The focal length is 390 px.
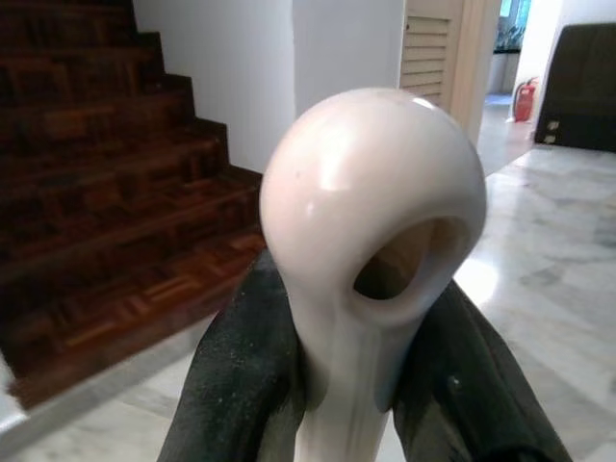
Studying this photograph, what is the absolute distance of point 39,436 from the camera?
867mm

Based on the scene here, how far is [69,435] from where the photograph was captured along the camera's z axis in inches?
34.65

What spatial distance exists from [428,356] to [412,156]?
3.4cm

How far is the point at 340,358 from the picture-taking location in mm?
63

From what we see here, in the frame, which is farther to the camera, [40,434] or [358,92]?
[40,434]

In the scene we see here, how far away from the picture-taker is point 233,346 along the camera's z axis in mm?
61

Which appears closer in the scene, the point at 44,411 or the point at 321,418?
the point at 321,418

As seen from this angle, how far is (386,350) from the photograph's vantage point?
6.3cm

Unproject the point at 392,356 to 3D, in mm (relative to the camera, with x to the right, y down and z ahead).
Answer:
(13, 21, 64)

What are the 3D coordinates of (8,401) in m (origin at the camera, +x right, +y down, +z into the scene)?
(-0.635, 0.358, 0.813)

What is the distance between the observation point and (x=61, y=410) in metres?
0.88

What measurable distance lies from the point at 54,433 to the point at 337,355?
43.46 inches

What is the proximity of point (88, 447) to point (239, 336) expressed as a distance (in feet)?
3.40

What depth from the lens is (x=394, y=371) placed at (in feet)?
0.22

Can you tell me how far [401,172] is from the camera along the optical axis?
0.203 feet

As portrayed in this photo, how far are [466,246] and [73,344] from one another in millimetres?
1052

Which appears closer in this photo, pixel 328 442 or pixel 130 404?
pixel 328 442

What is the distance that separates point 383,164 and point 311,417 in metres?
0.05

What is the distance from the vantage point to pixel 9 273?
931 mm

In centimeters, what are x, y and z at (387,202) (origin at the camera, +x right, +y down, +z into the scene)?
(1.2, -0.4, 6.3)

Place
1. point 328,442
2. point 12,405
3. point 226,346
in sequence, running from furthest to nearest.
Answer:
point 12,405, point 328,442, point 226,346

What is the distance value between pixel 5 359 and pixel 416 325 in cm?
107.1

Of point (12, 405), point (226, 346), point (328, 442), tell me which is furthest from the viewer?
point (12, 405)
